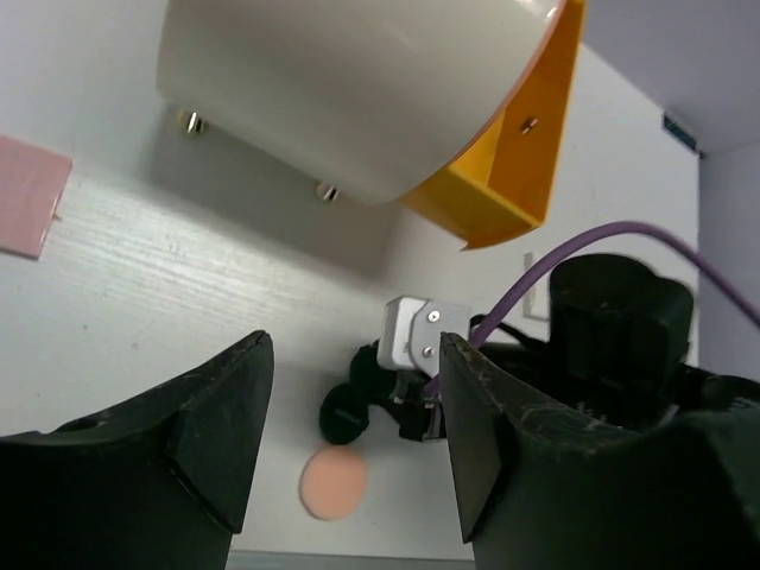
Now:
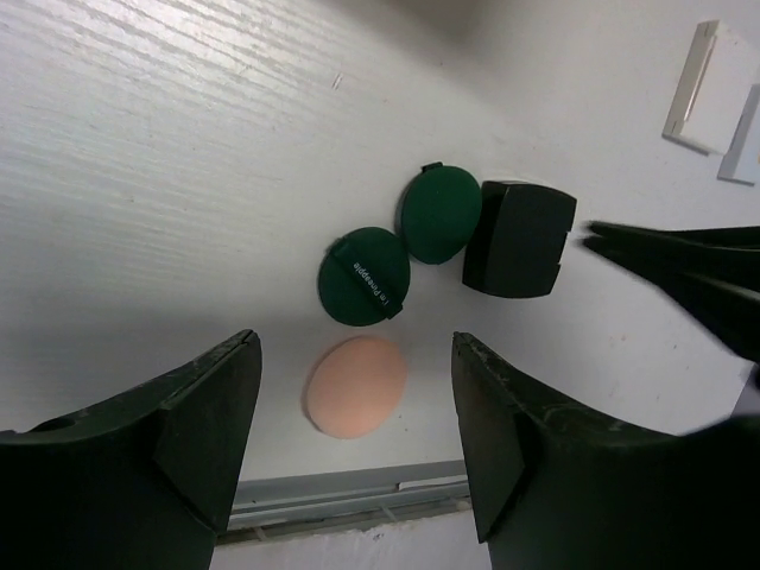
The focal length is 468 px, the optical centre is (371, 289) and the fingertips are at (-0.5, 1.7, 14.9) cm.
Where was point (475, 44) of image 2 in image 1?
[384, 278]
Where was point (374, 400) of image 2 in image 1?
[347, 493]
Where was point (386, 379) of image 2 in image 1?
[354, 478]
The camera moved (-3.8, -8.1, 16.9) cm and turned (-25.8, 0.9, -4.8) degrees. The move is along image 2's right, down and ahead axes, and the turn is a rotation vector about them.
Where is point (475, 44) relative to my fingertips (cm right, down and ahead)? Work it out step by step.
Match in image 1: (384, 278)
Lens distortion: small
With the camera's turn undone = (384, 278) rotated by (25.8, -0.9, 4.8) degrees = (388, 50)
Disparity in x = 388 − 475 = -87 px
Pixels from centre = 388 − 371 = 17 px
Depth = (focal length × move right − pixels from centre × move ahead) / disparity = (468 × (-3.8) − 17 × 16.9) / (-87) = (-1778.4 − 287.3) / (-87) = -2065.7 / (-87) = 23.7 cm
Right of the camera ≈ 5.4 cm
Down from the camera ≈ -12.5 cm
From the fingertips = (right, down, depth) − fingertips = (5.4, -12.5, 23.7) − (-0.5, 1.7, 14.9) = (5.9, -14.2, 8.8) cm
Is that point where the fingertips would close? no
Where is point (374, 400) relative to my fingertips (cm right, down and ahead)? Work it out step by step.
Match in image 1: (347, 493)
Lens distortion: small
With the camera's turn undone = (347, 493) rotated by (25.8, -0.9, 4.8) degrees = (335, 268)
Disparity in y = 268 − 400 = -132 px
Pixels from centre = 268 − 289 = -21 px
Depth = (focal length × move down − pixels from centre × move ahead) / disparity = (468 × (-8.1) − (-21) × 16.9) / (-132) = (-3790.8 − (-354.9)) / (-132) = -3435.9 / (-132) = 26.0 cm
Right of the camera = (x − centre x) × depth / focal length = (374 − 371) × 26.0 / 468 = 0.2 cm
Down from the camera = (y − centre y) × depth / focal length = (400 − 289) × 26.0 / 468 = 6.2 cm
From the fingertips = (right, down, depth) − fingertips = (0.2, 6.2, 26.0) − (-0.5, 1.7, 14.9) = (0.7, 4.5, 11.1) cm
Is that point where the fingertips would close? no
